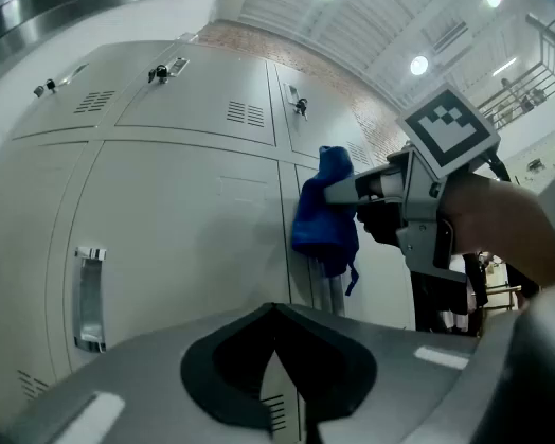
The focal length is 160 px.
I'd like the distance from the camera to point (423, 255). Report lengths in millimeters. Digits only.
120
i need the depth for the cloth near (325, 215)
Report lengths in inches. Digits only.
7.7
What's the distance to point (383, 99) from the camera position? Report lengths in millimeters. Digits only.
2840
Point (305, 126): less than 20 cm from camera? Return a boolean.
false
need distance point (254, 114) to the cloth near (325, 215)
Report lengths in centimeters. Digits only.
23.0
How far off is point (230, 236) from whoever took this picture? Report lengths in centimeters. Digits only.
17.6
